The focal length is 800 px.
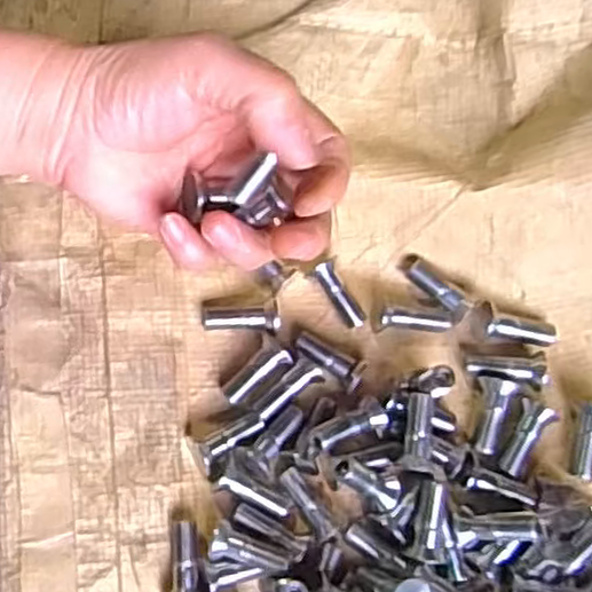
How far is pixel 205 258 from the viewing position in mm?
306

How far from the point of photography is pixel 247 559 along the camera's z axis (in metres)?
0.350

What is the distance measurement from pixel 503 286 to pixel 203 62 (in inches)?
8.11

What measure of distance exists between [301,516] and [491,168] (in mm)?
181

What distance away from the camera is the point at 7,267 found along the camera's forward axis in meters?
0.359

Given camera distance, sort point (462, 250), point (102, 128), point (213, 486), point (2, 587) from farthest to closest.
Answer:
1. point (462, 250)
2. point (213, 486)
3. point (2, 587)
4. point (102, 128)

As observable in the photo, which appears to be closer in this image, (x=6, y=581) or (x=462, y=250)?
(x=6, y=581)

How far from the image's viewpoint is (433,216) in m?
0.392

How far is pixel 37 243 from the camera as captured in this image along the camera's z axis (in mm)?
361

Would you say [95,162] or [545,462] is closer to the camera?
[95,162]

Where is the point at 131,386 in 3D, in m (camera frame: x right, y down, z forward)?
(-0.075, 0.041, 0.358)

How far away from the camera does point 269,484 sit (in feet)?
1.203

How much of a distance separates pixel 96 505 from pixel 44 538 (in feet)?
0.089

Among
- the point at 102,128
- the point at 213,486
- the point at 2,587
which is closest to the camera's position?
the point at 102,128

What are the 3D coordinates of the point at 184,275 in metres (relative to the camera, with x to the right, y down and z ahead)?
(-0.054, -0.010, 0.382)

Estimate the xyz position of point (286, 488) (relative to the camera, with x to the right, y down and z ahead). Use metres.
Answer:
(-0.005, 0.088, 0.366)

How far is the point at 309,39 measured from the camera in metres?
0.392

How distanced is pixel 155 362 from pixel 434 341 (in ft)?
0.449

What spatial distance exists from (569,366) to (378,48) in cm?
17.9

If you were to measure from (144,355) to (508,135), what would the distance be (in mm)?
200

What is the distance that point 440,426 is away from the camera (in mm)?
385

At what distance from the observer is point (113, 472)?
1.142ft
